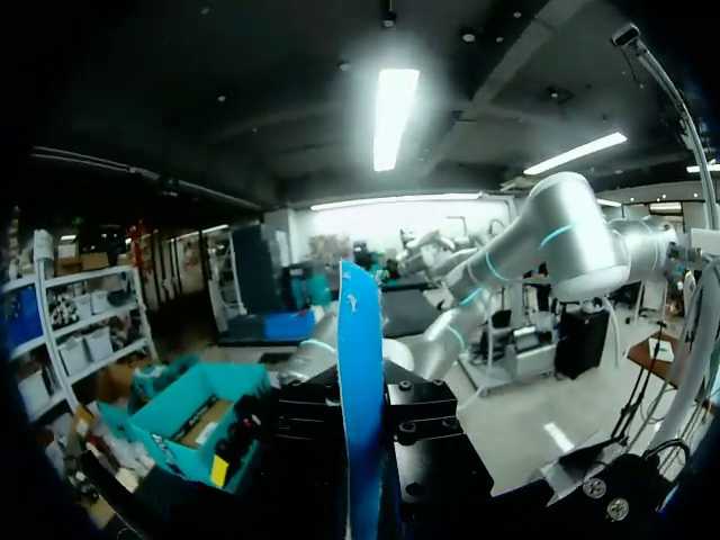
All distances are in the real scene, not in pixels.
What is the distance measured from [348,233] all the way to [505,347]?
3863 mm

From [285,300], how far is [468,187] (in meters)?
4.265

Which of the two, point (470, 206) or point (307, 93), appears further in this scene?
point (470, 206)

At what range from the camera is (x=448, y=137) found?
8.711ft

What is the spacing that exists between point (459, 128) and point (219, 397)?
3389 mm

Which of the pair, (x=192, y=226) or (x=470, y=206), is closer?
(x=192, y=226)

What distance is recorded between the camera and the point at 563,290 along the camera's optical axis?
238 millimetres

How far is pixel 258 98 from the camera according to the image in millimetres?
1848

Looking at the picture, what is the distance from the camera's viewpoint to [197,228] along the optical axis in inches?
149.97

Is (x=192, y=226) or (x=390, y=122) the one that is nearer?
(x=390, y=122)

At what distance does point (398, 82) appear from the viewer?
1319mm

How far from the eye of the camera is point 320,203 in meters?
4.737

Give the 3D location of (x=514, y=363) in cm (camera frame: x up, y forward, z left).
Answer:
(-68.2, 151.2, -115.4)

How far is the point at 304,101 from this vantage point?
6.837ft

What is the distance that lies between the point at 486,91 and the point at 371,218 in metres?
3.429

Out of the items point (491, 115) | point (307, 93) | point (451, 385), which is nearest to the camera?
point (451, 385)

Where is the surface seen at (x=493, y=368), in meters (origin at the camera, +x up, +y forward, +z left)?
(-0.790, 1.736, -1.088)

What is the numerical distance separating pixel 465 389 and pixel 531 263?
5.617 ft

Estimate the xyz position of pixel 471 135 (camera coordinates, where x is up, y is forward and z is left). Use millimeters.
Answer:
(2099, 2841, -1562)

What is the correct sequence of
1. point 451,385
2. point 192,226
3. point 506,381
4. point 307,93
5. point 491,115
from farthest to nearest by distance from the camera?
point 192,226 → point 491,115 → point 307,93 → point 451,385 → point 506,381

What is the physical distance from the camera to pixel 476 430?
1.197m

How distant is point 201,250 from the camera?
387.6 cm

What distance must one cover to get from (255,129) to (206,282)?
2931 millimetres
